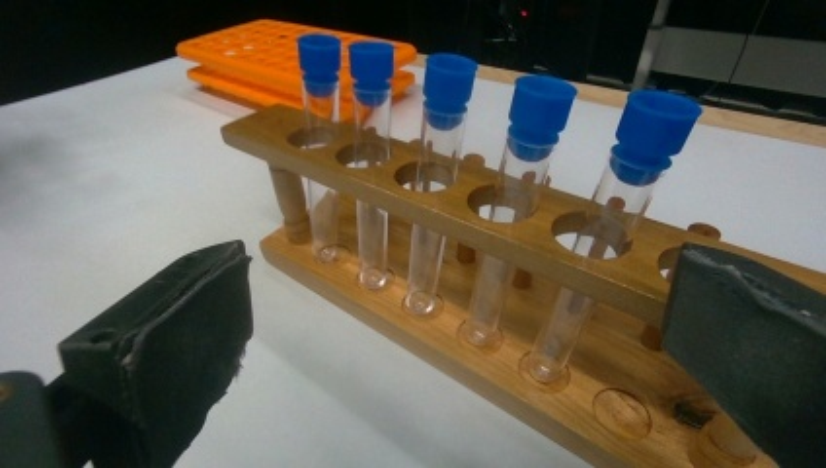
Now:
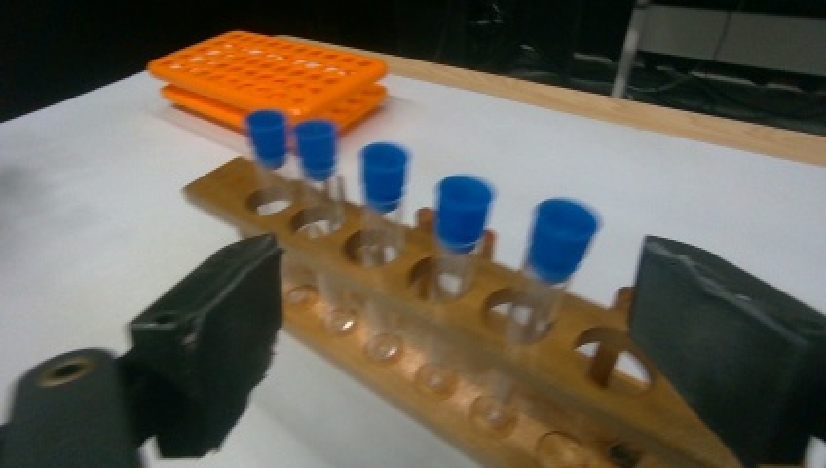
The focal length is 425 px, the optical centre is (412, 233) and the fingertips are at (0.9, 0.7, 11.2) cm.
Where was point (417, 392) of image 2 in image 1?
[460, 346]
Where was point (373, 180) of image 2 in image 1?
[433, 84]
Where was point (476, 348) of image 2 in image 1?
[548, 260]
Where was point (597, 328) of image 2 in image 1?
[678, 248]
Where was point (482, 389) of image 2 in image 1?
[530, 346]
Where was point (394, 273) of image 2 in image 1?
[452, 197]
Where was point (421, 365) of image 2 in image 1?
[464, 321]
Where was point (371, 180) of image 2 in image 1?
[431, 84]
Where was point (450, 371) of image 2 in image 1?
[496, 328]
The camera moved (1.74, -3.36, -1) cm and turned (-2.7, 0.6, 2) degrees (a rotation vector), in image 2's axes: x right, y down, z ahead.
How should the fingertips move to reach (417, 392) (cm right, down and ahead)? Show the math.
Same point in image 1: (460, 346)
Lens distortion: small
Without the rotation = (460, 346) rotated by (2.7, -0.6, -2) degrees = (459, 323)
Disparity in y = 323 − 392 = -69 px
Pixels from centre = 323 − 233 = 90 px
Depth = (focal length × move down − pixels from centre × move ahead) / disparity = (425 × (-3.36) − 90 × (-1)) / (-69) = (-1428 − (-90)) / (-69) = -1338 / (-69) = 19.4 cm
Right of the camera = (x − centre x) × depth / focal length = (417 − 412) × 19.4 / 425 = 0.2 cm
Down from the camera = (y − centre y) × depth / focal length = (392 − 233) × 19.4 / 425 = 7.3 cm
Offset = (right, down, depth) − fingertips = (0.2, 7.3, 19.4) − (0.9, 0.7, 11.2) = (-0.7, 6.6, 8.2) cm
Between the fingers? no
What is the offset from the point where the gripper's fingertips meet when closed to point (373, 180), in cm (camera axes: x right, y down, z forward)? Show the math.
Same point in image 1: (433, 84)
Lens distortion: small
Without the rotation = (433, 84) rotated by (2.7, -0.6, -2) degrees = (423, 61)
Disparity in y = 61 − 180 = -119 px
Pixels from centre = 61 − 233 = -172 px
Depth = (focal length × move down − pixels from centre × move ahead) / disparity = (425 × (-3.36) − (-172) × (-1)) / (-119) = (-1428 − 172) / (-119) = -1600 / (-119) = 13.4 cm
Right of the camera = (x − centre x) × depth / focal length = (373 − 412) × 13.4 / 425 = -1.2 cm
Down from the camera = (y − centre y) × depth / focal length = (180 − 233) × 13.4 / 425 = -1.7 cm
Offset = (right, down, depth) − fingertips = (-1.2, -1.7, 13.4) − (0.9, 0.7, 11.2) = (-2.1, -2.4, 2.2) cm
Between the fingers? no
